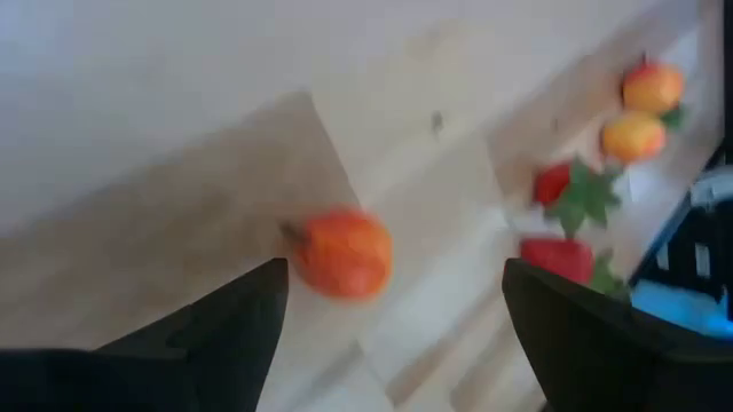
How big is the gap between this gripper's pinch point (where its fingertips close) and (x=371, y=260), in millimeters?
10

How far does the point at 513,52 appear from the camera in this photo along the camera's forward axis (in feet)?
0.578

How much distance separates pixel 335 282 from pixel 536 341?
0.054m

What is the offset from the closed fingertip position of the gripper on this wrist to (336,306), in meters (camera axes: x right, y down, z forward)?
(-0.022, 0.016, 0.025)

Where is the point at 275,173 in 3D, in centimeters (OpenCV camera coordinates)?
(-2.9, -1.1, 11.6)

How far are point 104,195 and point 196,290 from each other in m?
0.035

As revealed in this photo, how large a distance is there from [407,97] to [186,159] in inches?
3.23

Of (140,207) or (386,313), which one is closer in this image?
(140,207)

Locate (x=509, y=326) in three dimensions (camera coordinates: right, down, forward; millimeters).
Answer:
(76, 64, 201)

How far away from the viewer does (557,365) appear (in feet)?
0.267

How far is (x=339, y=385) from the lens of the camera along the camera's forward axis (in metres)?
0.140

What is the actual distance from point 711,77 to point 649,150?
0.741 ft

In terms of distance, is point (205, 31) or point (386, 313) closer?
point (205, 31)

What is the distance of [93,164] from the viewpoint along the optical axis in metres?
0.089

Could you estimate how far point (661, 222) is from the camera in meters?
0.320

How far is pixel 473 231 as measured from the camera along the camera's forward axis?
175 mm

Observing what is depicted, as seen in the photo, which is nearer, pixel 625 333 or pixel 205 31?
pixel 625 333

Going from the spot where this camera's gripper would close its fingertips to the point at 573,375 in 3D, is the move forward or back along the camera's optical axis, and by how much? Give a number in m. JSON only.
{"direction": "back", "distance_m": 0.033}

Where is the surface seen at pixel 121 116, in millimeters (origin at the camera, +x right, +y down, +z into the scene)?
(-61, -23, 91)

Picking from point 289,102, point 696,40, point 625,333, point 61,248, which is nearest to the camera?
point 625,333

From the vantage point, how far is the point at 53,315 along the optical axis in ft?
0.289

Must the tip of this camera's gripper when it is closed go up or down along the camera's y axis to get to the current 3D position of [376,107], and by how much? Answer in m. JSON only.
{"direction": "up", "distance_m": 0.056}

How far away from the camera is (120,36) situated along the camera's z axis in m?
0.089

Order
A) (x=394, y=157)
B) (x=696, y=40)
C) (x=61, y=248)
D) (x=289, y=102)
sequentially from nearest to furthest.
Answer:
(x=61, y=248) → (x=289, y=102) → (x=394, y=157) → (x=696, y=40)

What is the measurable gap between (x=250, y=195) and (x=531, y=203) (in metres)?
0.152

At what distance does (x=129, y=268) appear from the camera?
0.096 m

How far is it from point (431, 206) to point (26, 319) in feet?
0.427
